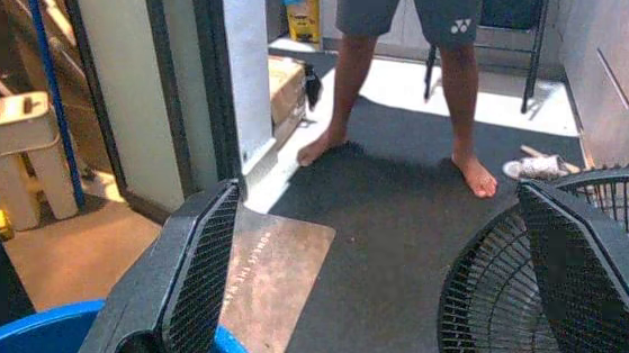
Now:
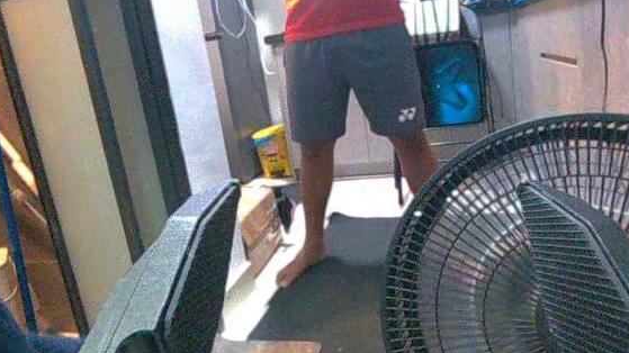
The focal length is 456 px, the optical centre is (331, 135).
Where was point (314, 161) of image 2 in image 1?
[355, 51]
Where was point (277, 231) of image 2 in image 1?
[302, 106]
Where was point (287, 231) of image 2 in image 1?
[312, 108]
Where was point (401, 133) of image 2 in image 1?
[451, 44]
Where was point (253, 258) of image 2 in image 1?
[278, 134]
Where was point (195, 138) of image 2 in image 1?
[238, 16]
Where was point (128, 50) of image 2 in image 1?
out of view
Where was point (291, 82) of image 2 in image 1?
out of view
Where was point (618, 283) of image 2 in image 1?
on the gripper
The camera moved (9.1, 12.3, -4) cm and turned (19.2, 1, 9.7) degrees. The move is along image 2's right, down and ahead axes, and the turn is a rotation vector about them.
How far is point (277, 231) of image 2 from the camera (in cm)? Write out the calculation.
Same point in image 1: (302, 106)
Lens distortion: small
Corrected for the turn = (302, 106) rotated by (-19.2, -1, -9.7) degrees = (301, 268)
Shift in y = 268 - 231 = 37 px
Pixels from centre = 268 - 135 = 133 px
Depth = (focal length * move down - pixels from centre * move ahead) / shift = (456 * 12.3 - 133 * (-4)) / 37 = (5608.8 - (-532)) / 37 = 6140.8 / 37 = 166.0 cm
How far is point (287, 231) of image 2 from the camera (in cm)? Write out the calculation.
Same point in image 1: (312, 108)
Lens distortion: small
Corrected for the turn = (312, 108) rotated by (-19.2, -1, -9.7) degrees = (312, 268)
Shift in y = 268 - 231 = 37 px
Pixels from centre = 268 - 135 = 133 px
Depth = (focal length * move down - pixels from centre * move ahead) / shift = (456 * 12.3 - 133 * (-4)) / 37 = (5608.8 - (-532)) / 37 = 6140.8 / 37 = 166.0 cm
